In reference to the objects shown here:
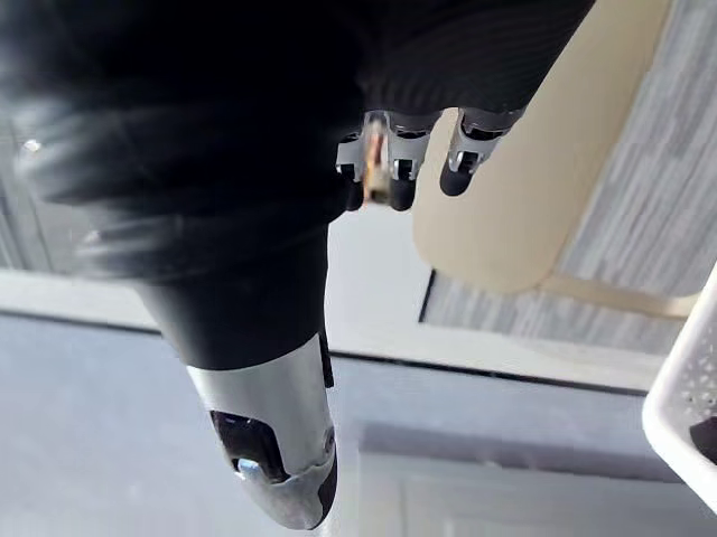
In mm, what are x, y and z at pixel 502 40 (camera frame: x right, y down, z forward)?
(27, -43, 61)

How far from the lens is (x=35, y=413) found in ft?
1.780

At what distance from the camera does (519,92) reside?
78mm

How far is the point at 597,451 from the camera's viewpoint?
1.544 ft

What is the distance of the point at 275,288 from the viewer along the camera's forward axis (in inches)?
2.34

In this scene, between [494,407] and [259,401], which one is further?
[494,407]

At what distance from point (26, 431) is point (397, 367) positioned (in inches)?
24.80

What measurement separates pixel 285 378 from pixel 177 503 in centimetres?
69.4

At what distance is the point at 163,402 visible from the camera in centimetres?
52.6

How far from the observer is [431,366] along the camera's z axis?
0.457 meters

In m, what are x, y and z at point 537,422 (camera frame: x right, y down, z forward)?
(0.257, 0.196, 0.463)

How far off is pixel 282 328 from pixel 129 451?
0.664 m

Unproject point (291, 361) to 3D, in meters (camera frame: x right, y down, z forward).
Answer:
(-0.012, 0.016, 0.068)

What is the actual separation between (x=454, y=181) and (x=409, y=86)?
0.121 meters

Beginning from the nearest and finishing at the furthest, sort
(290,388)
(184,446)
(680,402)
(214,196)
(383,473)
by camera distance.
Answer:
(214,196) < (290,388) < (680,402) < (383,473) < (184,446)

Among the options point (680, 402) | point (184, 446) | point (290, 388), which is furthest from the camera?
point (184, 446)

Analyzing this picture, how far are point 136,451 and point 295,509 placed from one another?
2.052ft

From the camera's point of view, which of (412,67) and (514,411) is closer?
(412,67)

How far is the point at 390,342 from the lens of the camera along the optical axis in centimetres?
48.4

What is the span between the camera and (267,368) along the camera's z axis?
0.216 ft

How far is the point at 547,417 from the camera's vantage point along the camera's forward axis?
46.0 cm

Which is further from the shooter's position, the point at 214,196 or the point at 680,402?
the point at 680,402

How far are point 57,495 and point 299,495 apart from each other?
2.606 feet
